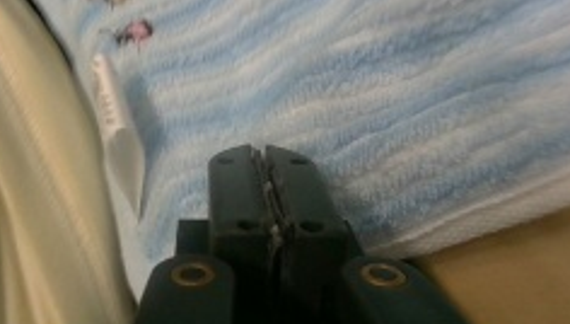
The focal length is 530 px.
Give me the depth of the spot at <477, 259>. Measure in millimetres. Roughly 100 millimetres from the viewpoint.
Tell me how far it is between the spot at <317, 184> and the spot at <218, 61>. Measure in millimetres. 62 millimetres
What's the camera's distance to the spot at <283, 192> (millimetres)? About 91 millimetres from the camera.
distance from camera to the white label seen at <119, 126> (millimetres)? About 125 millimetres.
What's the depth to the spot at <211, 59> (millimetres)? About 142 millimetres from the camera.
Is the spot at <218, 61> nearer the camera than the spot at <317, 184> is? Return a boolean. False
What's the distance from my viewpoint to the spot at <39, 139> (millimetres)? It's about 145 millimetres away.
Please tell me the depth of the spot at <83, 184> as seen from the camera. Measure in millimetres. It's roughly 142 millimetres from the lens.
